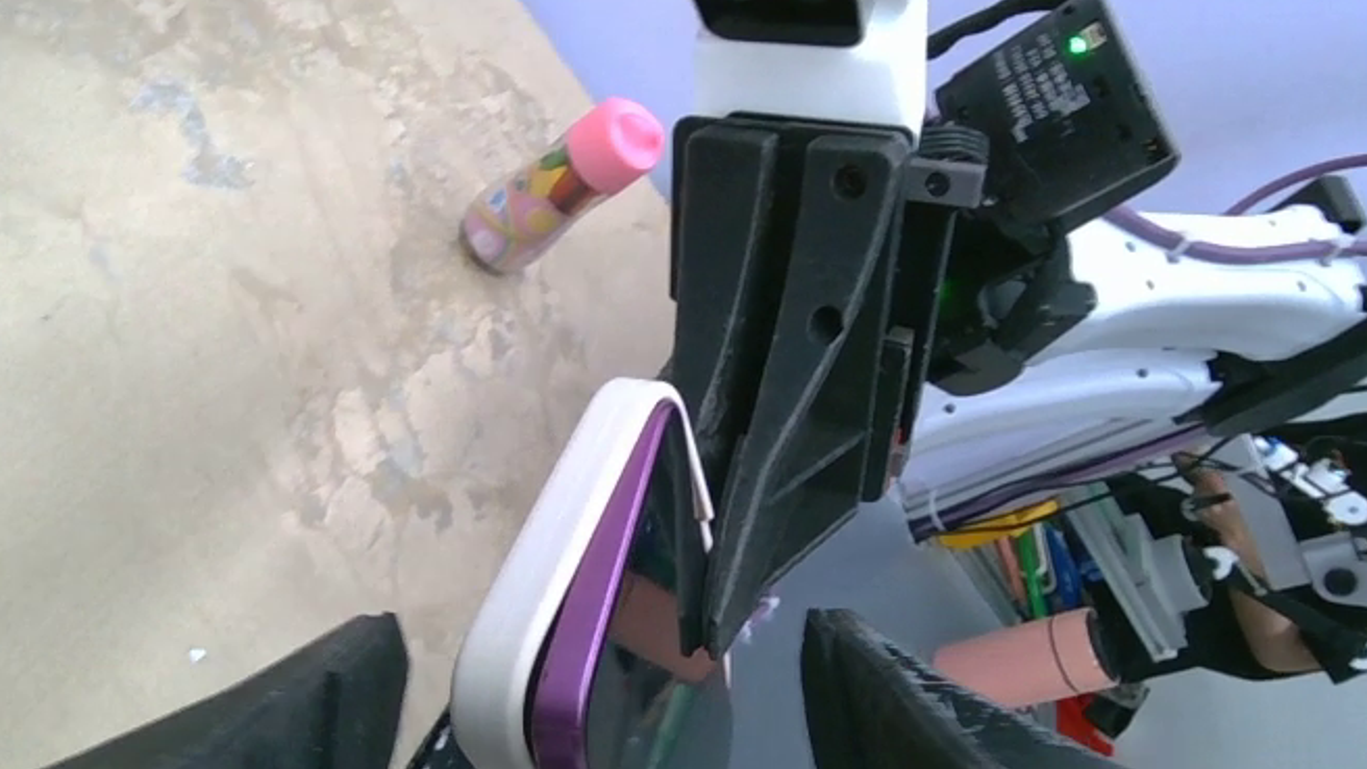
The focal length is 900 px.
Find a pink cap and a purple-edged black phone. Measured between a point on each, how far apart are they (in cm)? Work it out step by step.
Pink cap: pixel (617, 134), depth ≈ 45.8 cm
Purple-edged black phone: pixel (630, 707), depth ≈ 15.2 cm
Gap across the image ≈ 21.5 cm
Depth gap = 45.8 − 15.2 = 30.6 cm
Total distance = √(gap across the image² + depth gap²) = √(21.5² + 30.6²) = 37.4 cm
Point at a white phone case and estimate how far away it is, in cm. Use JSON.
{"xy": [507, 634], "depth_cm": 12.8}
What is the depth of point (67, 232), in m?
0.351
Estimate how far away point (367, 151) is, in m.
0.494
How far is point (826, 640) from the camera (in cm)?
13.0
